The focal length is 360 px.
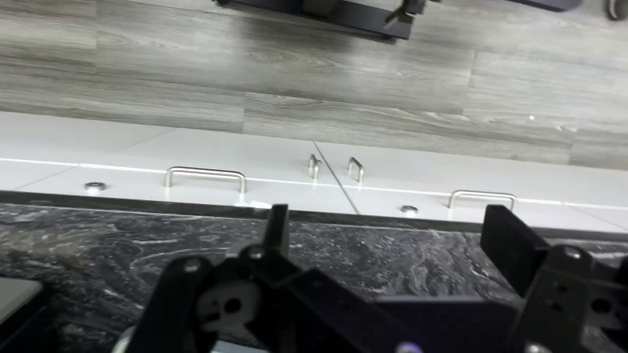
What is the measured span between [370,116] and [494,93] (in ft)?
1.646

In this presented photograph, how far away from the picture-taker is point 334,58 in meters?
1.326

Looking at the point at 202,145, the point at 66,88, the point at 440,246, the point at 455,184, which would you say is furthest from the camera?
the point at 66,88

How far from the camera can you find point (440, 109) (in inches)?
55.47

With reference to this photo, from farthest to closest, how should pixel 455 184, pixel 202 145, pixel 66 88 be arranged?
pixel 66 88
pixel 202 145
pixel 455 184

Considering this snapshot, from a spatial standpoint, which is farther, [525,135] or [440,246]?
[525,135]

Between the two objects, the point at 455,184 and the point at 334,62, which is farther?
the point at 334,62

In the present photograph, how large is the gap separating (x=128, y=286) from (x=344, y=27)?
1168 millimetres

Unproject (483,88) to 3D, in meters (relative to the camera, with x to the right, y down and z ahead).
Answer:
(0.650, -0.350, 1.409)

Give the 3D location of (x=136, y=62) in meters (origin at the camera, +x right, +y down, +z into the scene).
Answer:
(-0.635, -0.407, 1.266)

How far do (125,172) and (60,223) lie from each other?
0.726ft

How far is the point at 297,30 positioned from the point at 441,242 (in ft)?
3.564

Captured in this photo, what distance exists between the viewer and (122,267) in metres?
0.378

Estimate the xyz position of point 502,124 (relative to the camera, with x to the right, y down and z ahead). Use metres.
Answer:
(0.744, -0.215, 1.447)

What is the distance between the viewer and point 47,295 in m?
0.373

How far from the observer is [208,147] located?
2.834 ft

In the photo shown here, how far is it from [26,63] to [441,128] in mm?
1513

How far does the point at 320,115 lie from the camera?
1365 millimetres

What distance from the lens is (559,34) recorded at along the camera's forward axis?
54.80 inches

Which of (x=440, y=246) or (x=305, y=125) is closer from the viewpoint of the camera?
(x=440, y=246)

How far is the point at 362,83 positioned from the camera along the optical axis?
4.454 ft

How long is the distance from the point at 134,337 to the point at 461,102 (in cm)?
150.0

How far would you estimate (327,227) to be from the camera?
394 millimetres
